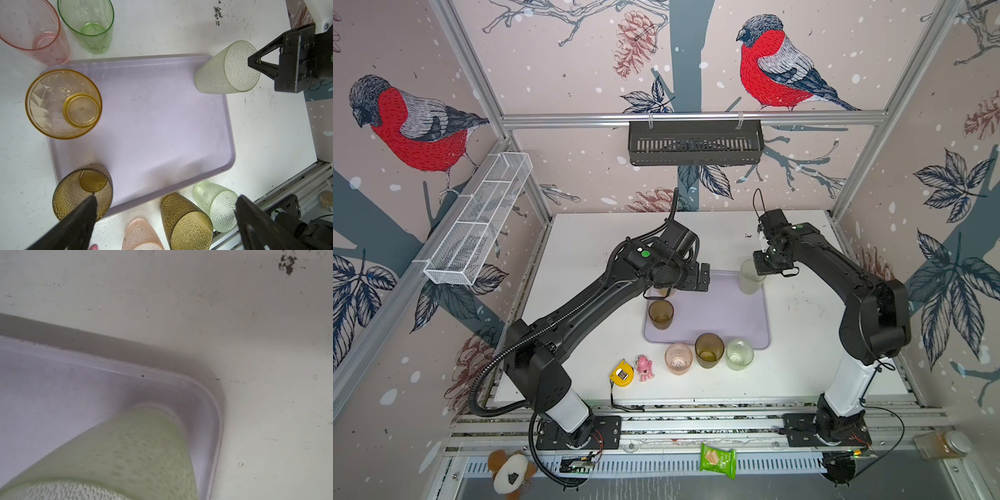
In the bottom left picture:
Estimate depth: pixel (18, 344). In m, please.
0.184 m
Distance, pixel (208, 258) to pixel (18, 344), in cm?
13.3 cm
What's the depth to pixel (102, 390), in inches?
7.6 in
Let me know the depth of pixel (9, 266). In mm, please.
195 mm
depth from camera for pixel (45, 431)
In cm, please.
19.6 cm
